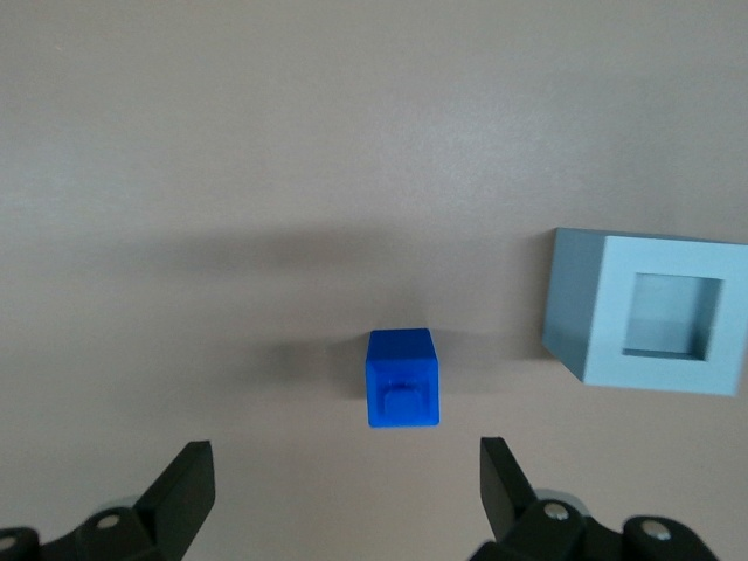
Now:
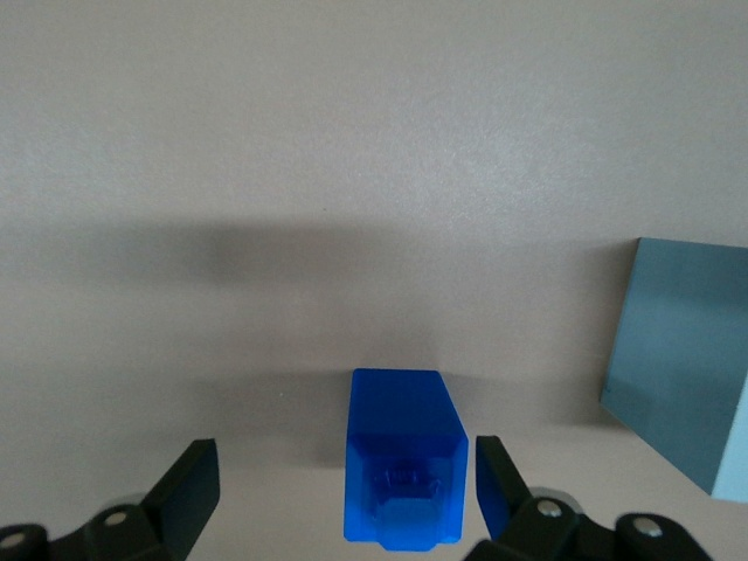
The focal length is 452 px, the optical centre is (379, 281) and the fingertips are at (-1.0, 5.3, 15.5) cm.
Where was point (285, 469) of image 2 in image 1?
[327, 401]
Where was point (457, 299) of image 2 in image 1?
[436, 279]
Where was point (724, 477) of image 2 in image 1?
[588, 370]
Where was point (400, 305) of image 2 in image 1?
[398, 285]
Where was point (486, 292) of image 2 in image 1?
[455, 272]
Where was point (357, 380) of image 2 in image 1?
[372, 337]
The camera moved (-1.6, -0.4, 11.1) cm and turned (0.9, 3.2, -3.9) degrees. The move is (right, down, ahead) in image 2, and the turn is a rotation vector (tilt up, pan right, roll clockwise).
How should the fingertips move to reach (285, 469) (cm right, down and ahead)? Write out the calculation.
Same point in image 1: (327, 401)
Lens distortion: small
Without the rotation = (327, 401) rotated by (-0.9, -3.2, 3.9) degrees = (293, 405)
Disparity in y = 405 - 469 = -64 px
Pixels from centre = 405 - 281 = 124 px
Depth = (focal length · move down - pixels from centre · move ahead) / disparity = (452 · (-0.4) - 124 · 11.1) / (-64) = (-180.8 - 1376.4) / (-64) = -1557.2 / (-64) = 24.3 cm
Right of the camera = (x - centre x) · depth / focal length = (285 - 379) · 24.3 / 452 = -5.1 cm
Down from the camera = (y - centre y) · depth / focal length = (469 - 281) · 24.3 / 452 = 10.1 cm
Offset = (right, down, depth) - fingertips = (-5.1, 10.1, 24.3) - (-1.0, 5.3, 15.5) = (-4.1, 4.8, 8.8) cm
Between the fingers? no
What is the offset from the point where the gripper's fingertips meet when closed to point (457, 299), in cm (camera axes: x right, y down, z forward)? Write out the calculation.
Same point in image 1: (436, 279)
Lens distortion: small
Without the rotation = (436, 279) rotated by (-0.9, -3.2, 3.9) degrees = (410, 289)
Disparity in x = 410 - 457 = -47 px
Pixels from centre = 410 - 379 = 31 px
Depth = (focal length · move right - pixels from centre · move ahead) / disparity = (452 · (-1.6) - 31 · 11.1) / (-47) = (-723.2 - 344.1) / (-47) = -1067.3 / (-47) = 22.7 cm
Right of the camera = (x - centre x) · depth / focal length = (457 - 379) · 22.7 / 452 = 3.9 cm
Down from the camera = (y - centre y) · depth / focal length = (299 - 281) · 22.7 / 452 = 0.9 cm
Offset = (right, down, depth) - fingertips = (3.9, 0.9, 22.7) - (-1.0, 5.3, 15.5) = (4.9, -4.4, 7.2) cm
Between the fingers? no
